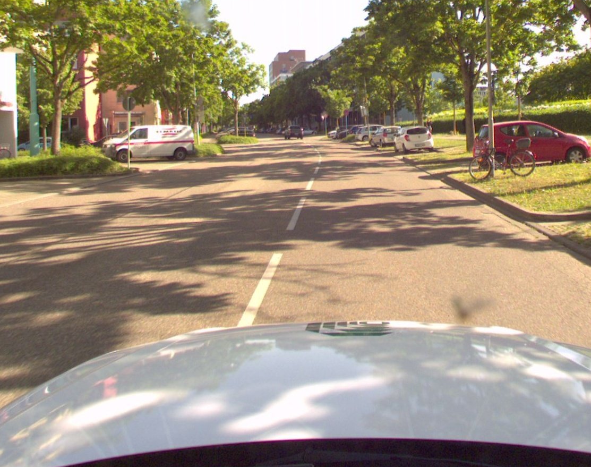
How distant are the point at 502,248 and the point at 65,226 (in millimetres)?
7278

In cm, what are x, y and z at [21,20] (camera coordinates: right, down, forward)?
(-970, -749, 1815)

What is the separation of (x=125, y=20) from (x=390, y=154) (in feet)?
50.7

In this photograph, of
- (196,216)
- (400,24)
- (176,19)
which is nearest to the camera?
(196,216)

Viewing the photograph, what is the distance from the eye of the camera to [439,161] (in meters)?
19.7

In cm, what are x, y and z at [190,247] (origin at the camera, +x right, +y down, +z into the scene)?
(-135, 14, 719)

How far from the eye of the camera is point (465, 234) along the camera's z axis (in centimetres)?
725

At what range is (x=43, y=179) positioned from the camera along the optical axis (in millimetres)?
18818

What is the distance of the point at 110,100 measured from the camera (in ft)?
205

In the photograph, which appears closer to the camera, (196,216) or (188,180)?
(196,216)

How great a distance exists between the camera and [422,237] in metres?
7.07

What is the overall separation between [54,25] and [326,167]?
11699mm

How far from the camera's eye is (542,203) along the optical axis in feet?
29.0

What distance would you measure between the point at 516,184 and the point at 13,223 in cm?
1024

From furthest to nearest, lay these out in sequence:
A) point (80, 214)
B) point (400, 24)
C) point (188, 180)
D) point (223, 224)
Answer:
point (400, 24) → point (188, 180) → point (80, 214) → point (223, 224)

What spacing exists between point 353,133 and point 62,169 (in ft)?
118

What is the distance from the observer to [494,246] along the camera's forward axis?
21.4 feet

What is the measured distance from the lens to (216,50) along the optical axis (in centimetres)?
3344

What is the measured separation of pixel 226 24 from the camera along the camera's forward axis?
3389 cm

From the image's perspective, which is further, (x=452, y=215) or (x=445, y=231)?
(x=452, y=215)

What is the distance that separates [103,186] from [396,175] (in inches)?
363

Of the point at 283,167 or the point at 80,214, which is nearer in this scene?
the point at 80,214

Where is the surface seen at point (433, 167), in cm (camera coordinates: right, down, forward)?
(508, -237, 1829)
